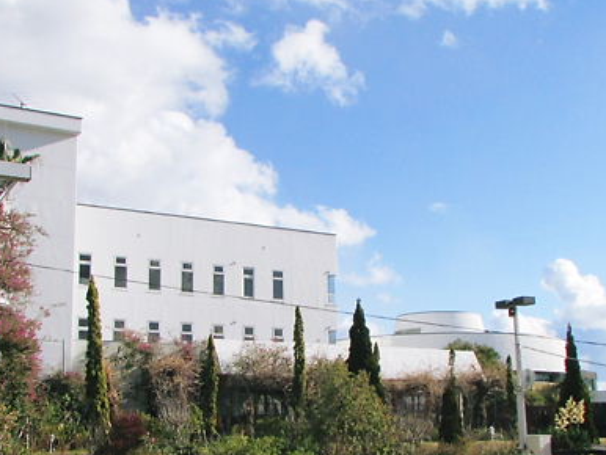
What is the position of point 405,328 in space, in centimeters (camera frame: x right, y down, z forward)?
(631, 626, 5408)

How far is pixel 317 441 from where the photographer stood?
2427 centimetres

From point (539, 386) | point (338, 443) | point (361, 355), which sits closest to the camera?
point (338, 443)

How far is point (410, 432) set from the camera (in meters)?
26.7

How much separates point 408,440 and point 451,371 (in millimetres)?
5238

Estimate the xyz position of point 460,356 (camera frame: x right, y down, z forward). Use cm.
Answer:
(733, 605, 4090)

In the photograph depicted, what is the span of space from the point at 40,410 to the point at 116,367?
1617 cm

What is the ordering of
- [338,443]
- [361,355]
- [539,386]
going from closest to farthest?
[338,443] → [361,355] → [539,386]

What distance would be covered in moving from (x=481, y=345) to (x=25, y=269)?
33.0m

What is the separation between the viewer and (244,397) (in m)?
35.0

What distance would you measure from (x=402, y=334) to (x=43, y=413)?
120 feet

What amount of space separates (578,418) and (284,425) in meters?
10.7

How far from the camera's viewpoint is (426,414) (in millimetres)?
31804

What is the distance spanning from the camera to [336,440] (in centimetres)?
2430

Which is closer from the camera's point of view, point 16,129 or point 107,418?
point 107,418

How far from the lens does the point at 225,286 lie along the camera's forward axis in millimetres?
41209

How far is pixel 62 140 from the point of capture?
37.3m

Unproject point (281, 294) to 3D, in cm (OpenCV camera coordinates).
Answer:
(-104, 326, 4265)

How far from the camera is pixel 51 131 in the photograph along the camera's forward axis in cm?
3702

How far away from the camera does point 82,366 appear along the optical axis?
3430cm

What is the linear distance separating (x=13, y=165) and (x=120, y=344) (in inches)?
666

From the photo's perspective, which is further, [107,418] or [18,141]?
[18,141]

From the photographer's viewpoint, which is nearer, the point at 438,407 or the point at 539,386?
the point at 438,407
